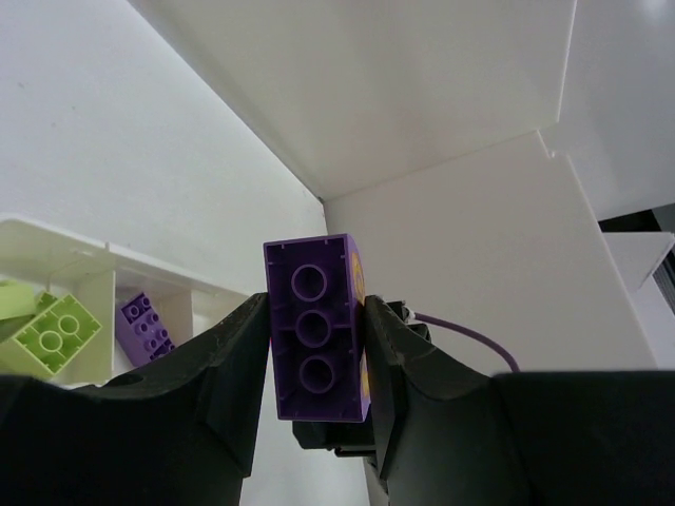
- sensor-to-spot at pixel (x=197, y=151) distance: 53.0 centimetres
- front-most of the spot at pixel (x=619, y=237), the spot at pixel (x=152, y=229): the spot at pixel (x=152, y=229)
- farther from lens, the spot at pixel (x=218, y=200) or the spot at pixel (x=580, y=319): the spot at pixel (x=580, y=319)
- true distance the spot at pixel (x=619, y=237) to the spot at pixel (x=580, y=319): 56.8 centimetres
- d(the spot at pixel (x=385, y=55), the spot at pixel (x=152, y=229)): 44.9 centimetres
- the spot at pixel (x=140, y=362) depth from viewpoint: 33.3 centimetres
